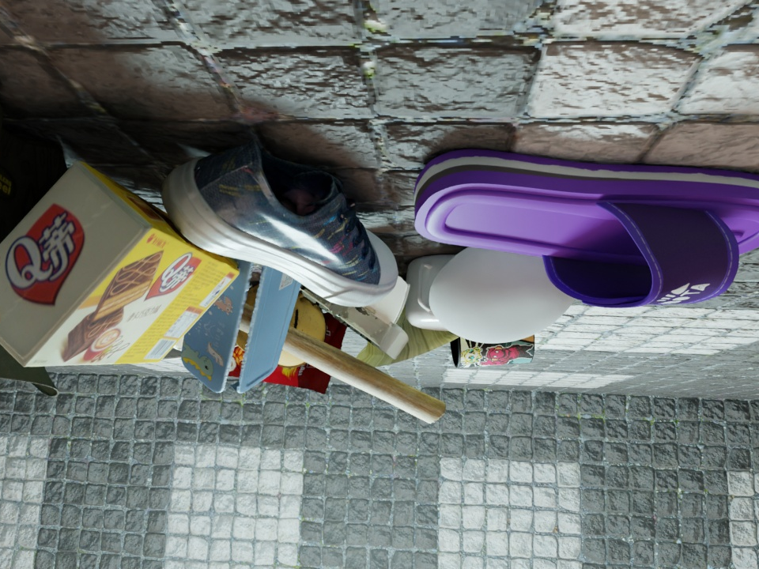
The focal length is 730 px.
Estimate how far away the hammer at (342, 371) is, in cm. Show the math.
Opposite edges: (242, 318), (442, 416)
Actual span parallel to the image plane ≈ 24.4 cm
Span in the image = √((442 - 242)² + (416 - 318)²) = 223 px
Depth = focal length × actual span / span in the image = 730 × 24.4 / 223 = 79.9 cm
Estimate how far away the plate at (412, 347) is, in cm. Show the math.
Opposite edges: (366, 363), (447, 331)
Actual span parallel to the image plane ≈ 10.7 cm
Span in the image = √((447 - 366)² + (363 - 331)²) = 87 px
Depth = focal length × actual span / span in the image = 730 × 10.7 / 87 = 89.8 cm
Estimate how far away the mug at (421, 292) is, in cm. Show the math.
Opposite edges: (432, 255), (425, 329)
Actual span parallel to the image plane ≈ 7.9 cm
Span in the image = √((432 - 425)² + (329 - 255)²) = 74 px
Depth = focal length × actual span / span in the image = 730 × 7.9 / 74 = 77.9 cm
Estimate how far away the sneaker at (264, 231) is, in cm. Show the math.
Opposite edges: (166, 179), (397, 276)
Actual span parallel to the image plane ≈ 18.6 cm
Span in the image = √((397 - 166)² + (276 - 179)²) = 251 px
Depth = focal length × actual span / span in the image = 730 × 18.6 / 251 = 54.1 cm
